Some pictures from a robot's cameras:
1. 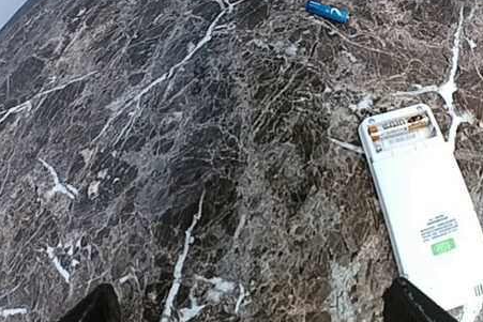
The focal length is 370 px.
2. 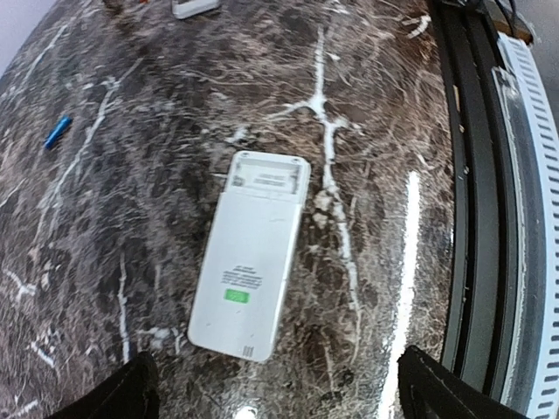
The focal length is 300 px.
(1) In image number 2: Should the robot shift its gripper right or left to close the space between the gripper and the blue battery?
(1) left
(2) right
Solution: (1) left
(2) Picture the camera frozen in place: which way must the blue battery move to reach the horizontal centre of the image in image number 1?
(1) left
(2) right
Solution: (1) left
